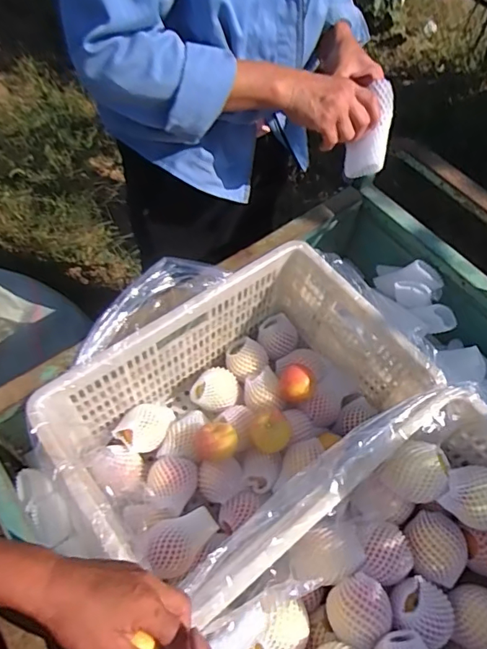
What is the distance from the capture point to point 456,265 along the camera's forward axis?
86.9 centimetres

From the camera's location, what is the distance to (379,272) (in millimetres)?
995

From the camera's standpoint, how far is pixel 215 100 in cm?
61.2

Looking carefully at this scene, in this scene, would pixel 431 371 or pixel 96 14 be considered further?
pixel 431 371

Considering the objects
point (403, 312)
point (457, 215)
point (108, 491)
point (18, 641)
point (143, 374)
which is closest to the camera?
point (18, 641)

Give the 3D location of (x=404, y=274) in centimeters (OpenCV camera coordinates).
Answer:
(30.0, -9.4, 89.6)

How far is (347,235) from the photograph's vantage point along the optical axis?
1006mm

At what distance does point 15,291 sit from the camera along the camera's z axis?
1255mm

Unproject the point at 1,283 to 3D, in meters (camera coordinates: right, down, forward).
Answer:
(-0.630, -0.107, 1.250)

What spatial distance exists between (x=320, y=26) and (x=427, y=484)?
70.6 centimetres

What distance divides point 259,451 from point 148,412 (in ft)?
0.69

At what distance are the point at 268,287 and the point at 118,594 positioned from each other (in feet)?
2.01

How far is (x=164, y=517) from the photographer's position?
2.521 ft

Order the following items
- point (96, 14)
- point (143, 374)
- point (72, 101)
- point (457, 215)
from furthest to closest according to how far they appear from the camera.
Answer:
point (72, 101) → point (457, 215) → point (143, 374) → point (96, 14)

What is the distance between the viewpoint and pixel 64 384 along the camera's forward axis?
690 millimetres

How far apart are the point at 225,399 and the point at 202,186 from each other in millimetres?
392

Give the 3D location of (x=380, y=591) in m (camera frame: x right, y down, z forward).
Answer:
(0.194, 0.380, 0.683)

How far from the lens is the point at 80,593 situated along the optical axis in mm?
375

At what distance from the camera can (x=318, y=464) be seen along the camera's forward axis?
2.143ft

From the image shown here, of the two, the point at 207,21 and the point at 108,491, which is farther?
the point at 108,491

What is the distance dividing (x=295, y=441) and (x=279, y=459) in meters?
0.04

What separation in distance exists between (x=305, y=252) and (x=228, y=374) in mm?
274

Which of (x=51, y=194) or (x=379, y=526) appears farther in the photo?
(x=51, y=194)
